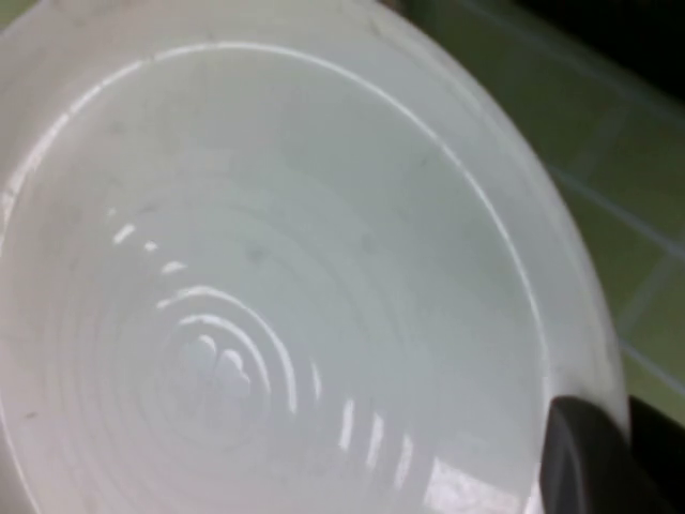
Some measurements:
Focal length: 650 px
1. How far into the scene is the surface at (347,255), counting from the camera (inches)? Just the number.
6.1
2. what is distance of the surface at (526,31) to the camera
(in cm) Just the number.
29.4
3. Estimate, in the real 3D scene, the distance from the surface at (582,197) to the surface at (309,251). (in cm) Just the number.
16.6
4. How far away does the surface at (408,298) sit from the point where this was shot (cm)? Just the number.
14.9
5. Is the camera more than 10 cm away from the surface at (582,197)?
yes
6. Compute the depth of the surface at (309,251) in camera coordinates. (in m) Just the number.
0.159
